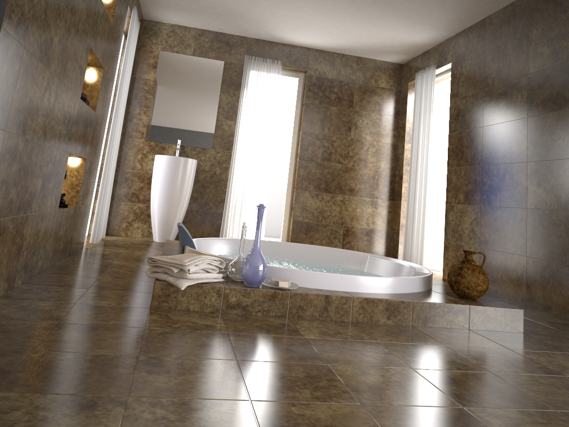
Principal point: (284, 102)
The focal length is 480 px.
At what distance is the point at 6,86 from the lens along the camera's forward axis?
74.5 inches

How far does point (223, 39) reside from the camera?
5.89 metres

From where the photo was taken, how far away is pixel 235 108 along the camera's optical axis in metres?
5.77

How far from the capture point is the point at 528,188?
372 cm

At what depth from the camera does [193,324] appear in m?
2.07

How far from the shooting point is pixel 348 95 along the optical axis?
20.0 ft

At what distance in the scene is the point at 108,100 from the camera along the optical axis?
4184mm

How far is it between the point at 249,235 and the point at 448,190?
88.5 inches

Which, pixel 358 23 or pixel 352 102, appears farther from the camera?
pixel 352 102

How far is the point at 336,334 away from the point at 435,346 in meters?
0.45

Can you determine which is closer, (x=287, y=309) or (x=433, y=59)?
(x=287, y=309)

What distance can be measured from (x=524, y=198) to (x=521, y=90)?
87 centimetres

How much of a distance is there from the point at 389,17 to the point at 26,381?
4305mm

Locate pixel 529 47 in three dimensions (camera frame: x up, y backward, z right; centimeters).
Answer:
(45, -394, 201)

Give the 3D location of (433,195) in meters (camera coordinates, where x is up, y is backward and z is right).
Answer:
(-1.10, -5.74, 1.78)

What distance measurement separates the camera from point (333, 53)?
20.2ft

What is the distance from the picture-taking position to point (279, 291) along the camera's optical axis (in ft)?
7.88

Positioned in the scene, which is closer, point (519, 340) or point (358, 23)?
point (519, 340)

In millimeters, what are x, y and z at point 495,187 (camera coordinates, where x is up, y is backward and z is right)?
(-722, -4098, 1804)

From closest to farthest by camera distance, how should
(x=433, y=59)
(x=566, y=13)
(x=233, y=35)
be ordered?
(x=566, y=13), (x=433, y=59), (x=233, y=35)

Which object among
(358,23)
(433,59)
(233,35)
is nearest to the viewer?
(358,23)

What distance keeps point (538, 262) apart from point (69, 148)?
3.37 m

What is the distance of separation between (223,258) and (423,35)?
352cm
